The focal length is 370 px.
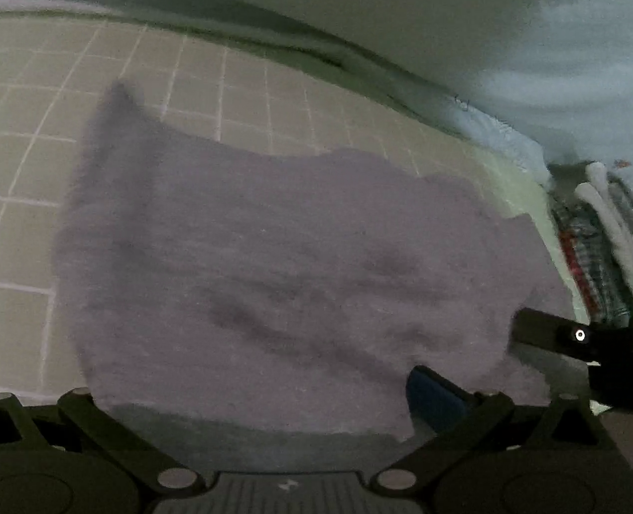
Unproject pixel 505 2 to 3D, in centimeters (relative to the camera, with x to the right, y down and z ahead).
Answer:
(19.4, -25.1, 26.4)

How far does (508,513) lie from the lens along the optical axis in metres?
0.04

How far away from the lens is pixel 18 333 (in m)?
0.11

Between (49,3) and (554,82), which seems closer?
(49,3)

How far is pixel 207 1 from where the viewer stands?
0.25 meters

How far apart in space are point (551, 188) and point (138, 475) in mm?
684

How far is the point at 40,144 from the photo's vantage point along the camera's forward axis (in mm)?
151

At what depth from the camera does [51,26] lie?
194 millimetres

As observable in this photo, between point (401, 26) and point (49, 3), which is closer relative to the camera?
point (49, 3)

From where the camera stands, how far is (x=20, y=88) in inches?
6.22

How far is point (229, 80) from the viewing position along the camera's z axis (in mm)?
251

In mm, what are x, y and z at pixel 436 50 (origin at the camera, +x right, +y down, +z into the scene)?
(135, -224, 342)

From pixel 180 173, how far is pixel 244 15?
199mm

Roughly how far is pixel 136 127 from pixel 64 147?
44 millimetres

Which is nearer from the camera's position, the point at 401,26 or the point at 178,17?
the point at 178,17

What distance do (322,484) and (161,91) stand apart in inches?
9.46

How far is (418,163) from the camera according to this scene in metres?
0.32
